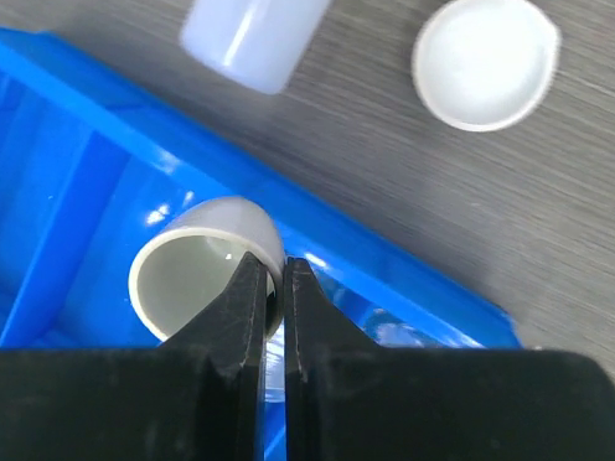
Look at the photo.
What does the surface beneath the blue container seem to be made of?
Wood, or a wood-look material

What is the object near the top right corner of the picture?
A small white cup or bowl

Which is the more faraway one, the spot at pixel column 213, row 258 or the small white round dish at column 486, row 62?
Looks like the small white round dish at column 486, row 62.

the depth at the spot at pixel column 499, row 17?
Somewhere near 231 mm.

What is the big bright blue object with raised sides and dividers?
It is a blue plastic tray or bin with compartments.

